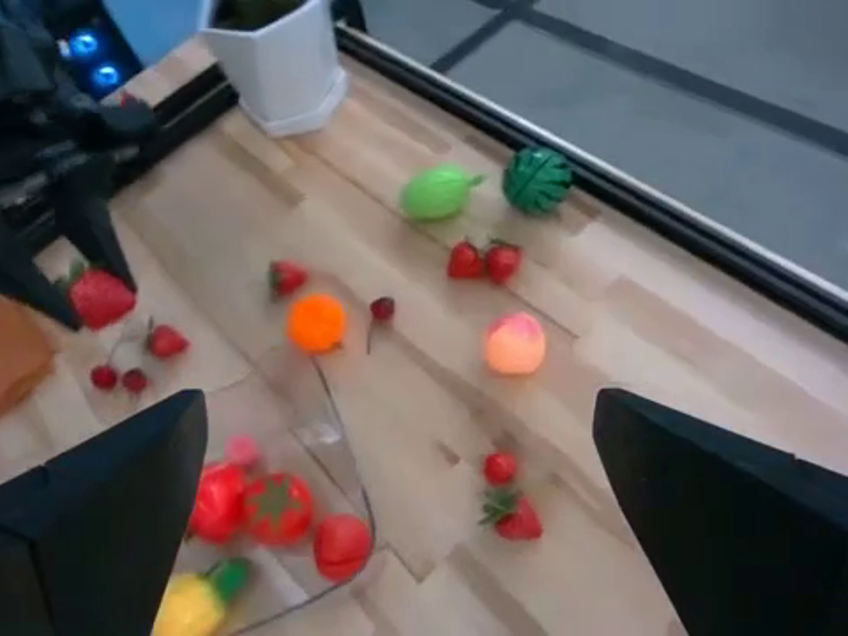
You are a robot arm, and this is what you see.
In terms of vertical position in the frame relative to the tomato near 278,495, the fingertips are further up.
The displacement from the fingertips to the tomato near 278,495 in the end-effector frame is 2.9 inches to the left, 8.5 inches down and 10.0 inches forward.
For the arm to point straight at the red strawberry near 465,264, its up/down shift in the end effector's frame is 3.3 inches down.
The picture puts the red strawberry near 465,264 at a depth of 20.5 inches.
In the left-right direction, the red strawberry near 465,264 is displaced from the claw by 3.2 inches to the right.
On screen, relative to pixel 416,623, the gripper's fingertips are higher.
